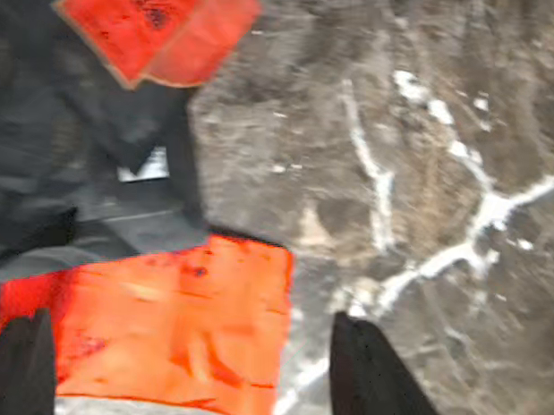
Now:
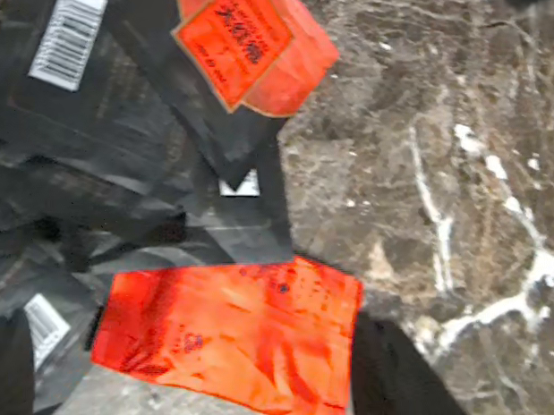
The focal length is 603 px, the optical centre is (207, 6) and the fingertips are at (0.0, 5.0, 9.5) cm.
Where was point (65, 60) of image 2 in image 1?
out of view
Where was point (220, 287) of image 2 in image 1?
[123, 282]
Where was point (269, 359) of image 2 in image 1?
[185, 350]
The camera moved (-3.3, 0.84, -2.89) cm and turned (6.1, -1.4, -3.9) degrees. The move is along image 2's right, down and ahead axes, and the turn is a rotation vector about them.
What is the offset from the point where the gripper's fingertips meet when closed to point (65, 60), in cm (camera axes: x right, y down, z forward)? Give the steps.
Match in image 1: out of view, so can't triangulate
Depth by eye ≈ 20.9 cm
Right of the camera = (x − centre x) × depth / focal length = (65 − 207) × 20.9 / 603 = -4.9 cm
Down from the camera = (y − centre y) × depth / focal length = (60 − 6) × 20.9 / 603 = 1.9 cm
From the fingertips = (right, down, depth) − fingertips = (-4.9, 1.9, 20.9) − (0.0, 5.0, 9.5) = (-4.9, -3.1, 11.4) cm
Between the fingers? no
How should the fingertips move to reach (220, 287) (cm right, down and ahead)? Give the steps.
Match in image 1: (123, 282)
Lens distortion: small
With the camera's turn undone = (123, 282) rotated by (-6.1, 1.4, 3.9) degrees = (112, 356)
Disparity in x = 112 − 220 = -108 px
Pixels from centre = 112 − 207 = -95 px
Depth = (focal length × move right − pixels from centre × move ahead) / disparity = (603 × (-3.3) − (-95) × (-2.89)) / (-108) = (-1989.9 − 274.55) / (-108) = -2264.45 / (-108) = 21.0 cm
Right of the camera ≈ 0.5 cm
Down from the camera ≈ 9.1 cm
From the fingertips = (right, down, depth) − fingertips = (0.5, 9.1, 21.0) − (0.0, 5.0, 9.5) = (0.5, 4.1, 11.5) cm
Between the fingers? no
